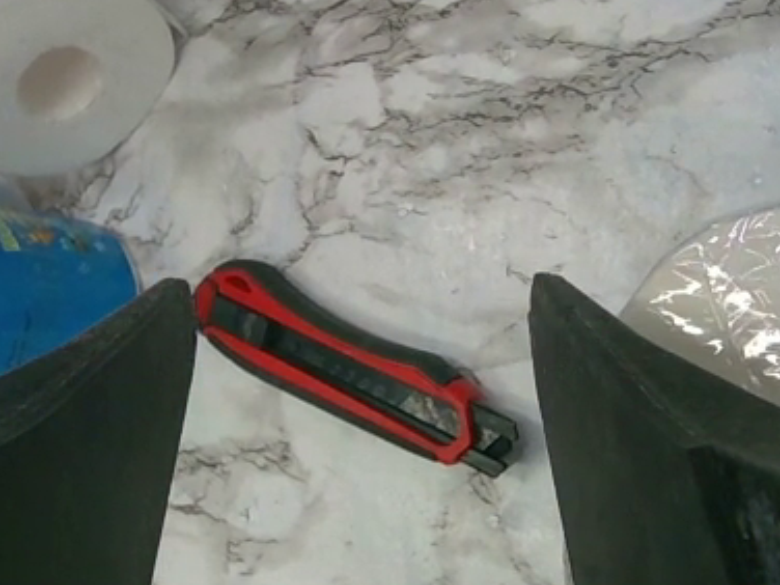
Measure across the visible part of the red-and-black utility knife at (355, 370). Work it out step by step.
Actual size: about 3.1 cm
Endpoints: (332, 414), (374, 337)
Apparent size = sqrt((374 - 332)^2 + (414 - 337)^2) = 88 px
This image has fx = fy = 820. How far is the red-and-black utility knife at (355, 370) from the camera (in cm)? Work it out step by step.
Depth = focal length * actual size / apparent size = 820 * 3.1 / 88 = 28.9 cm
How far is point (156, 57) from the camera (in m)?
0.388
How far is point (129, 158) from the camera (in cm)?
41.2
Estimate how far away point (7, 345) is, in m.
0.331
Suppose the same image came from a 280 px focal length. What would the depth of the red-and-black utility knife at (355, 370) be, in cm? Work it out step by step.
Depth = focal length * actual size / apparent size = 280 * 3.1 / 88 = 9.9 cm
